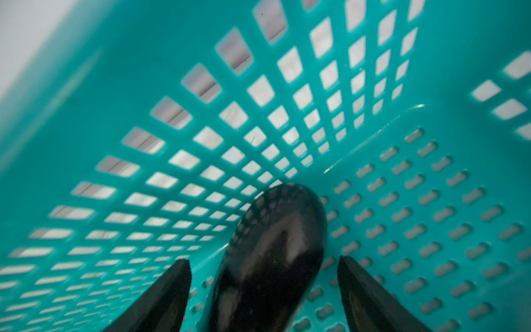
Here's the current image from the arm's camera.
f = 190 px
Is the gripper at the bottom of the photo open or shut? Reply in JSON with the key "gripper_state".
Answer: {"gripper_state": "open"}
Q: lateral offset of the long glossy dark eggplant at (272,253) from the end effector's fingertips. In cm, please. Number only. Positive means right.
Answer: 0.6
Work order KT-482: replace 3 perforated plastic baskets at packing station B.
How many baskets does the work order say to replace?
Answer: The work order says to replace 3 baskets.
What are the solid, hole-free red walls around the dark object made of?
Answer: The walls are teal and full of holes.
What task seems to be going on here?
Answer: A gripper seems to be picking up a dark, glossy object from a basket or putting it down there.
